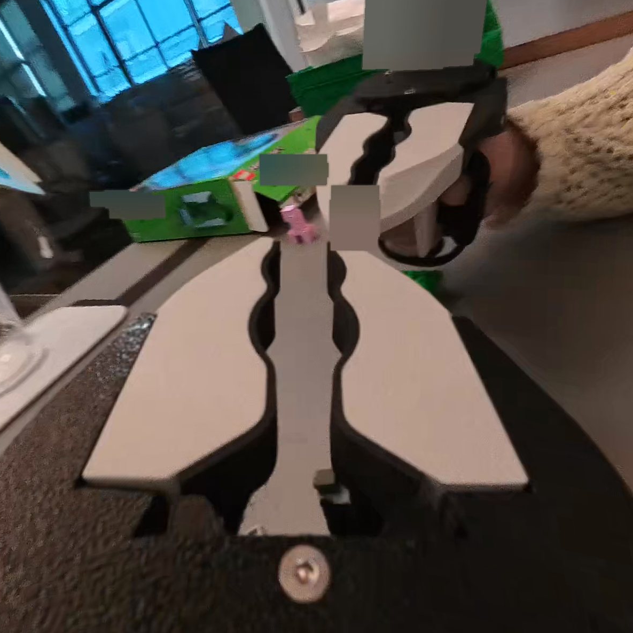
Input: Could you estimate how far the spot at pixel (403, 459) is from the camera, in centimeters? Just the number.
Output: 6.9
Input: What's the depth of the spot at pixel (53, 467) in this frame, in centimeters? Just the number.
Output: 6.5
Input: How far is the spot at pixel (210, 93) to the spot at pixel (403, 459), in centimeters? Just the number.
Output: 445.5
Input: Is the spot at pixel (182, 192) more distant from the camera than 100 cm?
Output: No
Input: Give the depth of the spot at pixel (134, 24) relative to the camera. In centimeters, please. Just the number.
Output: 429.6
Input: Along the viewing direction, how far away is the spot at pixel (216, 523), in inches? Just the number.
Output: 2.4
